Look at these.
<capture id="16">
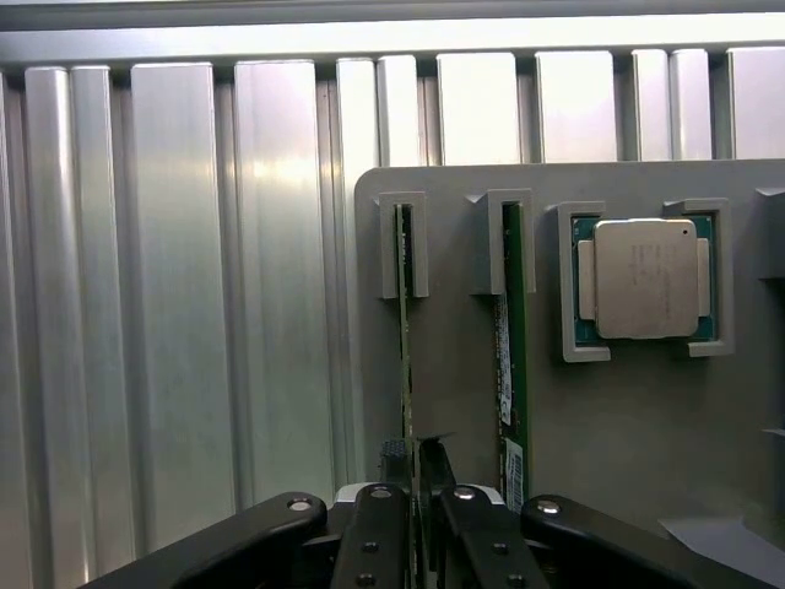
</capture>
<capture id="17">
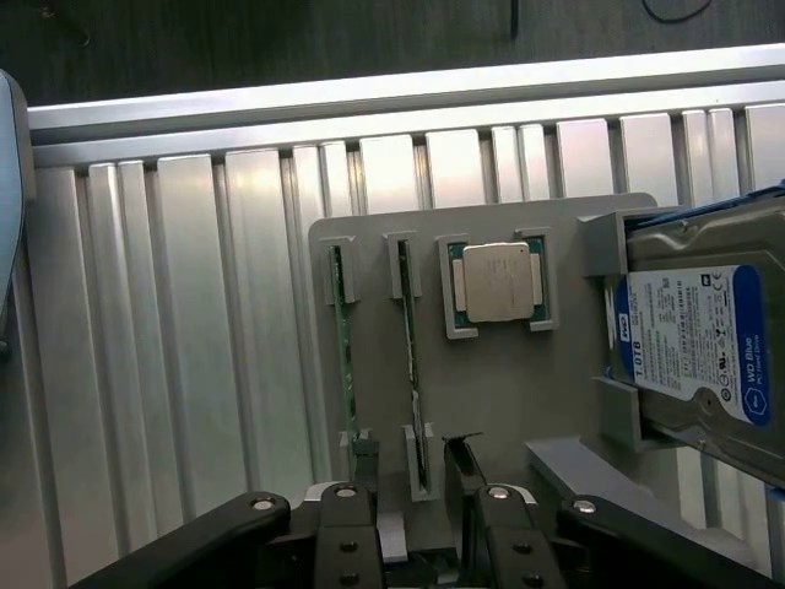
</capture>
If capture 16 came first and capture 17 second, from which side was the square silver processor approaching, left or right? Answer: right
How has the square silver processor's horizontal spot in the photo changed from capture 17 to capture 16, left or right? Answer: right
